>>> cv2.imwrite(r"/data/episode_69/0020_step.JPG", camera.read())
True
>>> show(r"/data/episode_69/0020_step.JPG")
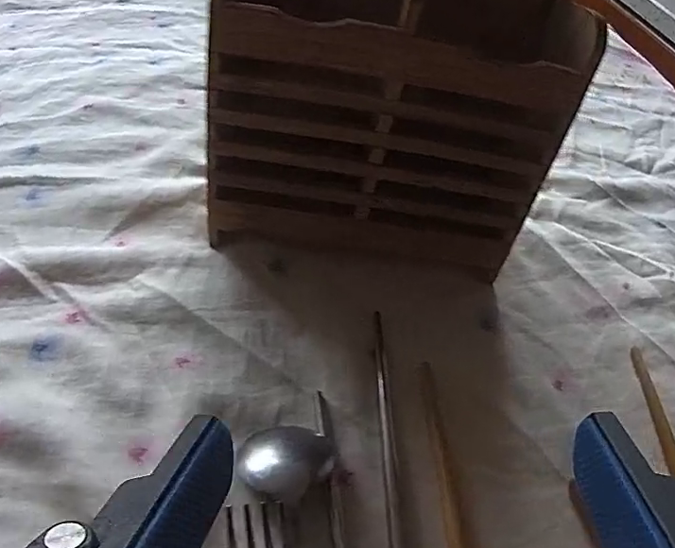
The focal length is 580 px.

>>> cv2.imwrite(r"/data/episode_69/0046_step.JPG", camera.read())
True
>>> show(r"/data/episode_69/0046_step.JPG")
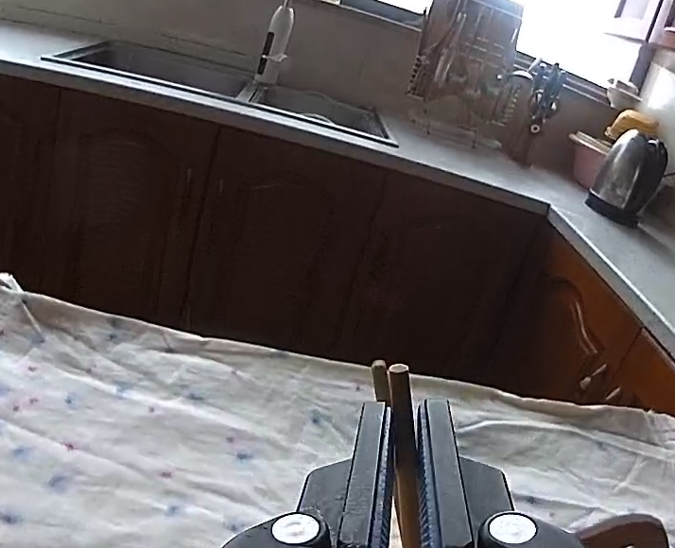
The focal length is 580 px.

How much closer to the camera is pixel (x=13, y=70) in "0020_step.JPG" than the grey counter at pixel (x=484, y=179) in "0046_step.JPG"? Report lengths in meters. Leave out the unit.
0.856
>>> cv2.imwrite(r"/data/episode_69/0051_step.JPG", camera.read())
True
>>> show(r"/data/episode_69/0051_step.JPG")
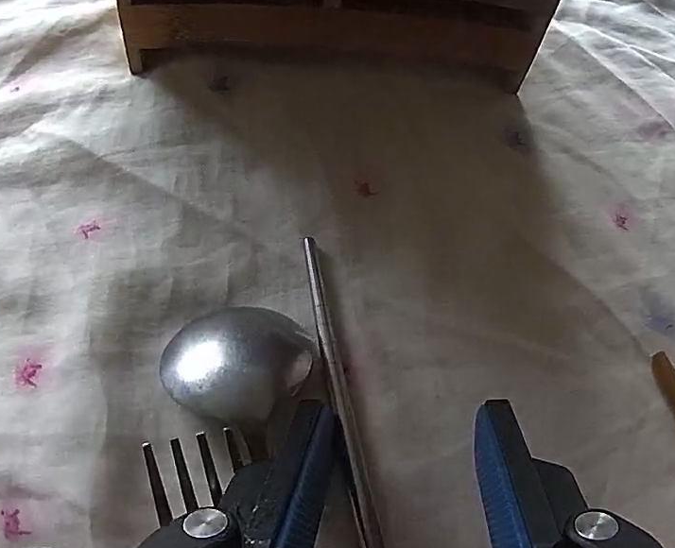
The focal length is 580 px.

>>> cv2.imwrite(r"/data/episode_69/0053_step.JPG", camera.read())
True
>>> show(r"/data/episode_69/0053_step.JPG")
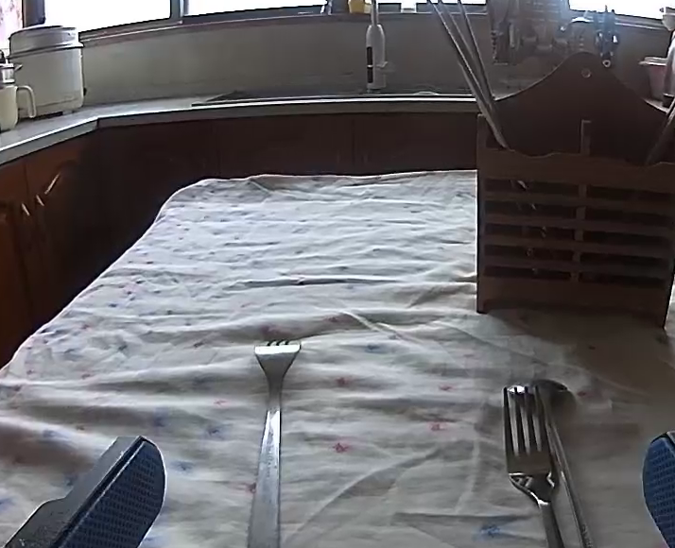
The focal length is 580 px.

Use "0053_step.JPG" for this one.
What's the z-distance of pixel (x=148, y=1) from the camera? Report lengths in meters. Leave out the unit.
2.070
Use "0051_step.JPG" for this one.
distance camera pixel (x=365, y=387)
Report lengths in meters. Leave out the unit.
0.134
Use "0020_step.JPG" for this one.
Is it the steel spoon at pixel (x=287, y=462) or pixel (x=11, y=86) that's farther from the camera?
pixel (x=11, y=86)
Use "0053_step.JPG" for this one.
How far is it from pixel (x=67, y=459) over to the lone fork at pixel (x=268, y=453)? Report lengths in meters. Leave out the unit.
0.105
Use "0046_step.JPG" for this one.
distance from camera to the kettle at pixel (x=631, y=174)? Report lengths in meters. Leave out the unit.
1.248
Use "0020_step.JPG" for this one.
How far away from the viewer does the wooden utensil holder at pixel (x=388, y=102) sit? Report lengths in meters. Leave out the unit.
0.214
